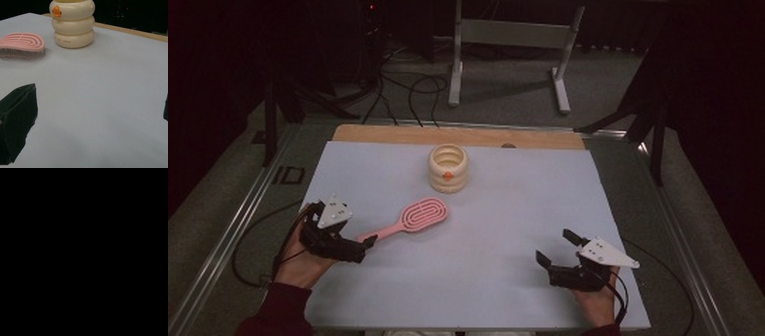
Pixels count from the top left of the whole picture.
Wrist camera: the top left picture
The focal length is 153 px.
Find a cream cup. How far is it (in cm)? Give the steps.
Position in the image: (73, 23)
Edges: (52, 24), (94, 24)
Size in pixels = 94 − 52 = 42 px
True size ≈ 9.6 cm
Depth = focal length × true size / size in pixels = 153 × 9.6 / 42 = 35.0 cm
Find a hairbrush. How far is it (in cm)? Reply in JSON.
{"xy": [3, 43], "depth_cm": 32.5}
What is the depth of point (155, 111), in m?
0.206
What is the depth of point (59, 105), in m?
0.219
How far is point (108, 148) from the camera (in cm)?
16.6
